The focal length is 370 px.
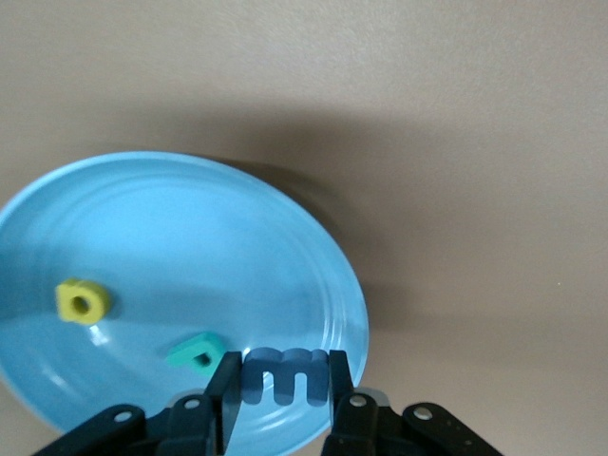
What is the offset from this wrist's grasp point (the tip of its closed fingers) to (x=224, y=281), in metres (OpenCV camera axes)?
(-0.034, -0.035, 0.035)

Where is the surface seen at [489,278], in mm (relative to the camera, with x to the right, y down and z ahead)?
(102, 26, 205)

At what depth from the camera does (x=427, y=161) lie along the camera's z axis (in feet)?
0.59

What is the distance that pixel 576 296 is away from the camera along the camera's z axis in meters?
0.21

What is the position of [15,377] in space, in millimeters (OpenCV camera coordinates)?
(-157, 79, 198)

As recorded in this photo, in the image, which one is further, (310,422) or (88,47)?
(310,422)

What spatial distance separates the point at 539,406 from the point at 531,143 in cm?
17.6

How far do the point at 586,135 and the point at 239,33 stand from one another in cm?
16.9

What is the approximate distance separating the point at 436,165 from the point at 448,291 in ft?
0.24

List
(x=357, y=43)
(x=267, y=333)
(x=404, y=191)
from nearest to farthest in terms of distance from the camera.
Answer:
(x=357, y=43), (x=404, y=191), (x=267, y=333)

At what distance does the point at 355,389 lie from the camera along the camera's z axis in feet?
0.41

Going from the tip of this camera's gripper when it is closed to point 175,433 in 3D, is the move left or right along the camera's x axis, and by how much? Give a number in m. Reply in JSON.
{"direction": "left", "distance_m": 0.024}

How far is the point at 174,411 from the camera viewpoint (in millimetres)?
112

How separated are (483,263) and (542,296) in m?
0.04

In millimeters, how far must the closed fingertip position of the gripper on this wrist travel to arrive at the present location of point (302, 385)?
61

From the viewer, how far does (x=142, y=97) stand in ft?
0.55

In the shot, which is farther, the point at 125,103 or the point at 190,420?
the point at 125,103

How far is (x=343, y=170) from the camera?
0.595 feet

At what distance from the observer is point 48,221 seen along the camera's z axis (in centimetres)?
17.8

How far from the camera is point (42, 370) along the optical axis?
0.21m

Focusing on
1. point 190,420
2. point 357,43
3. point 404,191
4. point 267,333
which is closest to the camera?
point 190,420

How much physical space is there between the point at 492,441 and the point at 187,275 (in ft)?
0.77

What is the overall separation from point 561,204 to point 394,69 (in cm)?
11.2

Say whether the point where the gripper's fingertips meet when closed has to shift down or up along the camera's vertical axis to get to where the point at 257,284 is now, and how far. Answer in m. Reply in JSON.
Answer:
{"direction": "up", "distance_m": 0.034}

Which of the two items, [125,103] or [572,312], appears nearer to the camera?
[125,103]

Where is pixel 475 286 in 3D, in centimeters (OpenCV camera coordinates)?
(9.5, 3.1, 20.6)

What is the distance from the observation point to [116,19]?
156mm
